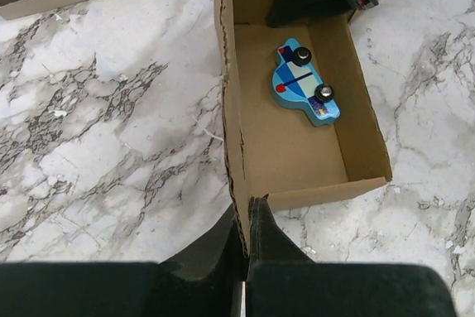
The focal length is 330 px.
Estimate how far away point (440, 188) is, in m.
0.30
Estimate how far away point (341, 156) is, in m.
0.28
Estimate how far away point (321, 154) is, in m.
0.28
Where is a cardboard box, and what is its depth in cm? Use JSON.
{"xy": [284, 159], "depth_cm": 26.9}
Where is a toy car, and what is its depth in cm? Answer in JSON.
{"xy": [299, 88], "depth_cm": 27.1}
